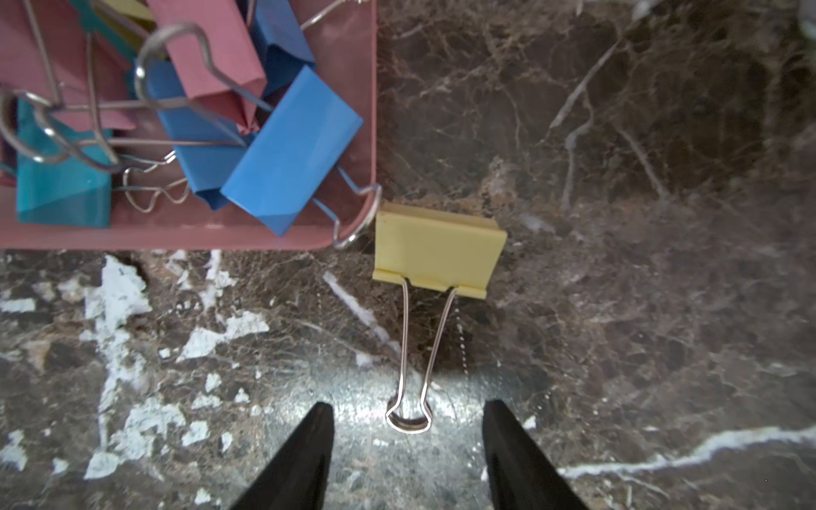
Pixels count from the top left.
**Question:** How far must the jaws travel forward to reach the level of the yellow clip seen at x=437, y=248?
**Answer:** 4.1 centimeters.

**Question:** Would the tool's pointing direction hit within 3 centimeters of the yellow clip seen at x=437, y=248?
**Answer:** No.

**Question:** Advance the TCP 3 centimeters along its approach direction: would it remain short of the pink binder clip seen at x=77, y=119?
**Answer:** Yes.

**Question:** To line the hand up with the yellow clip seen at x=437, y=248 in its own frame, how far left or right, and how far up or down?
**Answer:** Right by 1.2 centimeters / up by 3.9 centimeters.

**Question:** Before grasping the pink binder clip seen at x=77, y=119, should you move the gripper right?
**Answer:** No.

